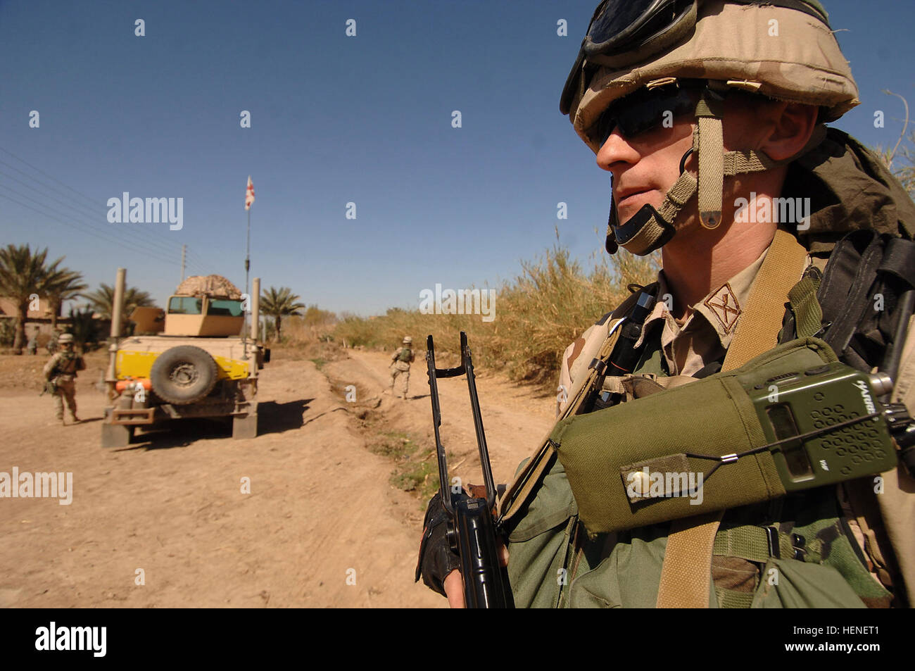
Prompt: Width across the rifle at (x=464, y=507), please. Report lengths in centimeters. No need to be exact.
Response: Approx. 7 cm

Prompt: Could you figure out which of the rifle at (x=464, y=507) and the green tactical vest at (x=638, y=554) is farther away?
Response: The rifle

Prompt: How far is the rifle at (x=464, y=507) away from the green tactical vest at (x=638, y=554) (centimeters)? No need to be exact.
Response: Approx. 29 cm

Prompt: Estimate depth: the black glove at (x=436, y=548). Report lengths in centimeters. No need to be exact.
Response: Approx. 86 cm

